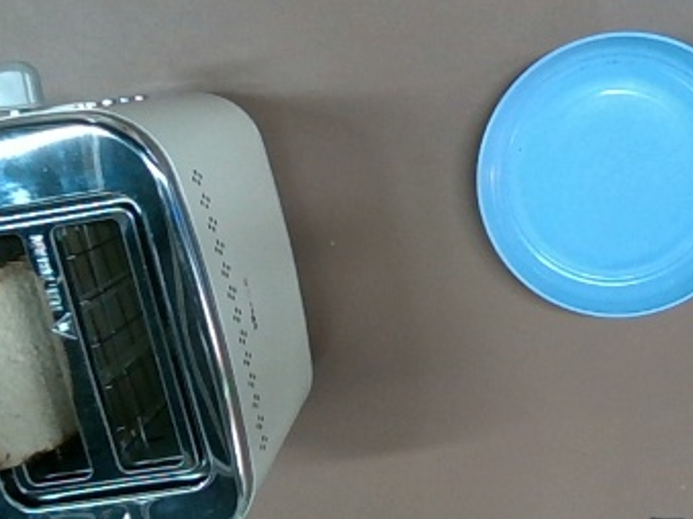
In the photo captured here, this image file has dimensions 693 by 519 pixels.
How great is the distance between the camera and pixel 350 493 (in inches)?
25.41

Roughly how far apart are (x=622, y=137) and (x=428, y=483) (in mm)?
309

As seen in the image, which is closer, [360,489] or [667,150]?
[667,150]

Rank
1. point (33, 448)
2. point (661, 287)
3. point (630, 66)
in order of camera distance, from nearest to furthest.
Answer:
point (33, 448) → point (630, 66) → point (661, 287)

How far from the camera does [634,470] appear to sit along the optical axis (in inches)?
23.60

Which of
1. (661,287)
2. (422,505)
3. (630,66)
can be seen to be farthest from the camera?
(422,505)

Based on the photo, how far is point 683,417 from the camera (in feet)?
1.908

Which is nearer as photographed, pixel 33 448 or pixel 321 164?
pixel 33 448

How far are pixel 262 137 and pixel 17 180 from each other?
0.648 ft

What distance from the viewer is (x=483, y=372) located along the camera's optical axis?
0.599 metres

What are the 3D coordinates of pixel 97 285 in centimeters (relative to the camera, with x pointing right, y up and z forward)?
(-13.1, -1.3, 44.9)

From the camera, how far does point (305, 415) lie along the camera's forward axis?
63.3 centimetres

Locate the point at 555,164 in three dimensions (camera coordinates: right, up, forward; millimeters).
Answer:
(146, 67, 540)

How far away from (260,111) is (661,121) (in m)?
0.282

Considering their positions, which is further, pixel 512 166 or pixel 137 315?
pixel 512 166

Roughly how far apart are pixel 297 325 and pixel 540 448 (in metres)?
0.214

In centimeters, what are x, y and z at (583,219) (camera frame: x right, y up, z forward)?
(16.9, 2.8, 54.7)

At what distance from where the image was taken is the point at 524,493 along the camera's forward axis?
2.036ft

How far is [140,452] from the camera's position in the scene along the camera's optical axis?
0.463 metres

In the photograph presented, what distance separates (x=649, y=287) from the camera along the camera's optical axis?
547mm

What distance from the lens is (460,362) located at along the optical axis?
600 millimetres

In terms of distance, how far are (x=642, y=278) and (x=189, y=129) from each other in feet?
1.066

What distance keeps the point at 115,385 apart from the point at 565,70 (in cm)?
34.1
